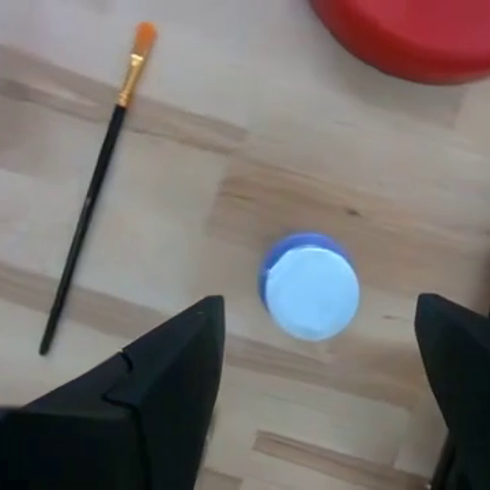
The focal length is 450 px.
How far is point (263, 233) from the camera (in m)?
0.221
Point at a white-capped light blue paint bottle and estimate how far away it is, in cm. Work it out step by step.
Pixel: (308, 281)
Endpoints: (266, 308), (351, 265)
Size in the image = √((351 - 266)² + (308 - 265)²) = 95 px
True size ≈ 2.7 cm
Distance from the camera = focal length · true size / size in the image = 450 · 2.7 / 95 = 12.8 cm
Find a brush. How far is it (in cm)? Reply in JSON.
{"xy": [144, 40], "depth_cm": 21.5}
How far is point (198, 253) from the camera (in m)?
0.221
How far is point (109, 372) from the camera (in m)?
0.067
